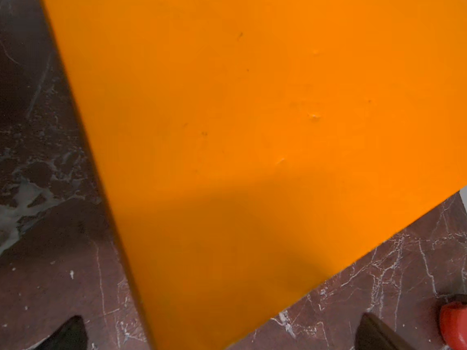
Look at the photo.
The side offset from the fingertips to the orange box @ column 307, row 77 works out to 1.5 inches right.
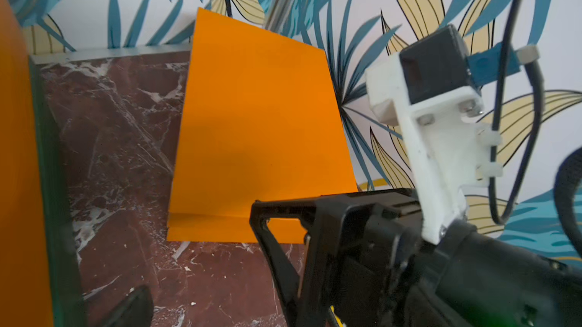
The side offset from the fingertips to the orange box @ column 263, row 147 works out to 0.8 inches left.
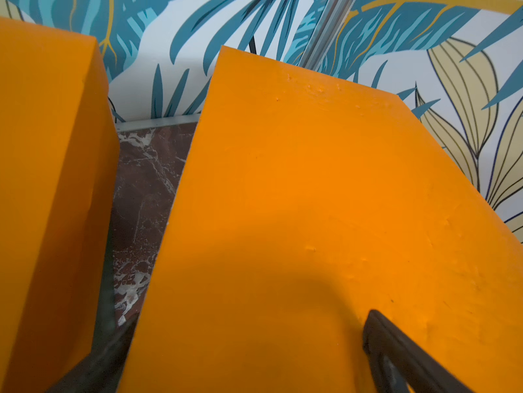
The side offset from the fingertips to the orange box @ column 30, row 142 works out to 4.7 inches left.
